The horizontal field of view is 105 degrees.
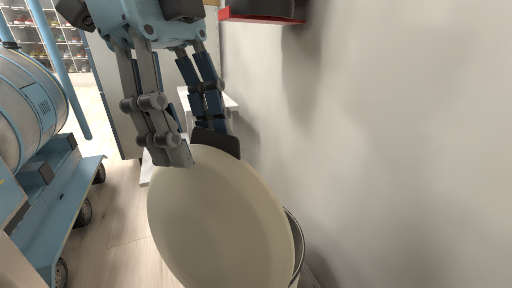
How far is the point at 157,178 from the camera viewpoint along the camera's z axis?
0.913ft

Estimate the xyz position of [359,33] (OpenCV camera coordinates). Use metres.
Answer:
(0.174, -0.186, 0.336)

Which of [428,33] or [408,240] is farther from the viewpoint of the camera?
[408,240]

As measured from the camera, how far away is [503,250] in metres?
0.220

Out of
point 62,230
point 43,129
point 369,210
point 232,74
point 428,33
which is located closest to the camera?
point 428,33

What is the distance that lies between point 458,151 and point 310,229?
0.416 meters

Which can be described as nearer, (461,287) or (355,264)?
(461,287)

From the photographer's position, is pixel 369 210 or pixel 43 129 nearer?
pixel 369 210

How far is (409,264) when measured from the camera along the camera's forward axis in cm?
32.0

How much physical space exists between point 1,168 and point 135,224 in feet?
1.497

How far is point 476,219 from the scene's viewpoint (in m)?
0.236

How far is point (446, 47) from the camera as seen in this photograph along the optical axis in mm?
236

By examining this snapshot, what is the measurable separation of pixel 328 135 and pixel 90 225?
39.97 inches

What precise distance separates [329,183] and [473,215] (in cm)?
24.4

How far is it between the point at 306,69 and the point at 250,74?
0.362 meters

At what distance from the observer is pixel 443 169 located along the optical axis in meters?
0.258

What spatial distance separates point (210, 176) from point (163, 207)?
0.095 meters

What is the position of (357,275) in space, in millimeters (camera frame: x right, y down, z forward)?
(219, 284, 430)

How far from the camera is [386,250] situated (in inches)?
13.97

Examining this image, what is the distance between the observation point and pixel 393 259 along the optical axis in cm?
34.5

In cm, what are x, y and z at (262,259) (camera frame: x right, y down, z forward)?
(0.7, 12.6, 21.8)

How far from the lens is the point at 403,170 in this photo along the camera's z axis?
0.305 m

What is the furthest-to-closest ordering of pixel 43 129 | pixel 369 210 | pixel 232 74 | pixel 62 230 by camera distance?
pixel 232 74
pixel 43 129
pixel 62 230
pixel 369 210
